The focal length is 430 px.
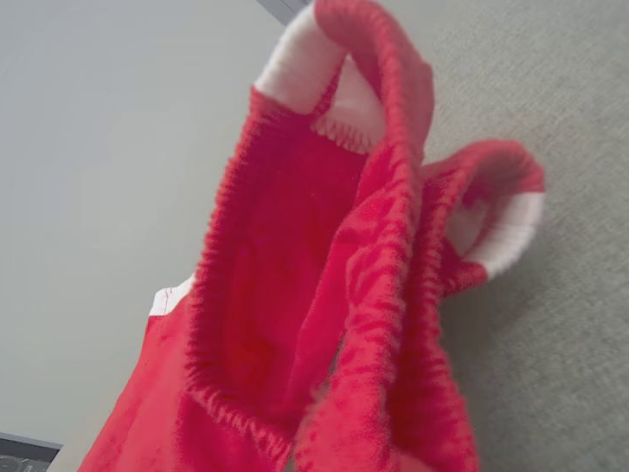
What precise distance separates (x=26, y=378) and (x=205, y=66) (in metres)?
0.670

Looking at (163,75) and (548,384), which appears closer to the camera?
(548,384)

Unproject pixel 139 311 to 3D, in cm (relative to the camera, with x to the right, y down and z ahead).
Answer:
(-28.8, 12.7, 75.4)

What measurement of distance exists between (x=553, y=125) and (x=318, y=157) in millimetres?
71

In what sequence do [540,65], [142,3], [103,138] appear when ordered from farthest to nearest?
1. [103,138]
2. [142,3]
3. [540,65]

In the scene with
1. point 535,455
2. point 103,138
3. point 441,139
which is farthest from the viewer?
point 103,138

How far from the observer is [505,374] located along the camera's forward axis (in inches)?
3.48

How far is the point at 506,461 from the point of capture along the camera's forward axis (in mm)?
79

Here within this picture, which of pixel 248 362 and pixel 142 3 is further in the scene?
pixel 142 3

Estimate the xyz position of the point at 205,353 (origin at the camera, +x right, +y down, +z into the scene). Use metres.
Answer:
(-0.025, 0.027, 0.101)

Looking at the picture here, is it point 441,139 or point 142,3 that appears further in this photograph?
point 142,3

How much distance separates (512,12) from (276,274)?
0.496 feet

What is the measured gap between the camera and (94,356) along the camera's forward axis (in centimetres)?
81.1

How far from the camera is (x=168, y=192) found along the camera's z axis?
2.069 feet

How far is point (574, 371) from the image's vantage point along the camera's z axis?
0.077 meters

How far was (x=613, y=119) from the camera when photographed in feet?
0.326

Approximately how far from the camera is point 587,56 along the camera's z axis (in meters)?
0.119

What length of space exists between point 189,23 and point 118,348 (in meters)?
0.569

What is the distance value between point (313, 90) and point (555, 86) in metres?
0.082

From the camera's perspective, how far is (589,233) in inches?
3.49

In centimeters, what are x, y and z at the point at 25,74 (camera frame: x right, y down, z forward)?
(-32.5, -18.2, 53.2)

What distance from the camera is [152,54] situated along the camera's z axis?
0.525 m

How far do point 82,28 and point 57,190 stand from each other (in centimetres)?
21.9
